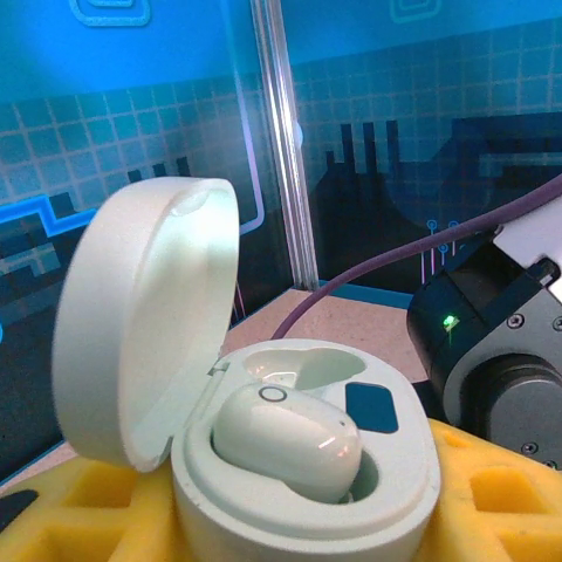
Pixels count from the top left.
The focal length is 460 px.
<question>What is the real-world size of the earbud at its longest?</question>
<answer>2.0 cm or so.</answer>
<question>Width across the earbud, please.</question>
<answer>It's about 1.2 cm across.</answer>
<question>Compare the earbud with the case lid: which one is closer to the camera?</question>
<answer>The earbud is nearer the lens.</answer>
